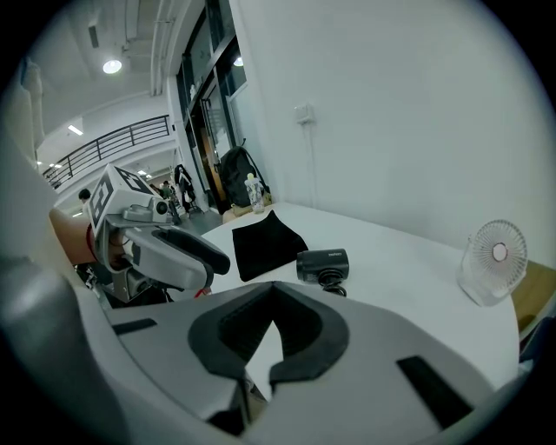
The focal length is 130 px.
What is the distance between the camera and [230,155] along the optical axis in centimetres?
79.3

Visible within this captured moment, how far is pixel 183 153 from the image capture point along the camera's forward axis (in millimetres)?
3066

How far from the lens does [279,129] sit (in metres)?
0.716

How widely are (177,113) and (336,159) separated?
181.39 inches

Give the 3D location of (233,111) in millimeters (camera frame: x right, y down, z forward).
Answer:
(-582, -1465, 1438)

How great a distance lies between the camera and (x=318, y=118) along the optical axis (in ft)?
1.735

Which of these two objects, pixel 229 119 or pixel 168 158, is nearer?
pixel 229 119

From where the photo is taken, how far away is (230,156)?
0.794m

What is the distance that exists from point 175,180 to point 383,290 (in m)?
4.463

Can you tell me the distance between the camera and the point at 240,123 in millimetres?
1449

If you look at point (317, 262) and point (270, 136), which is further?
point (270, 136)

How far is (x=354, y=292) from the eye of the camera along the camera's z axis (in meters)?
0.256

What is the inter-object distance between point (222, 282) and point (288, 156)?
74.5 centimetres

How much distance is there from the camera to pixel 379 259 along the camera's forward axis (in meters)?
0.317

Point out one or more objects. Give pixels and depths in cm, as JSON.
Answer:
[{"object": "dryer", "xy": [323, 262], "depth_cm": 27.2}]

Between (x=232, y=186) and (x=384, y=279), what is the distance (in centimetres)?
88.8

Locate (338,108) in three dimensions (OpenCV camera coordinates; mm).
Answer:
(271, -489, 441)

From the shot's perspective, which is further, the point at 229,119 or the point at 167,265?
the point at 229,119
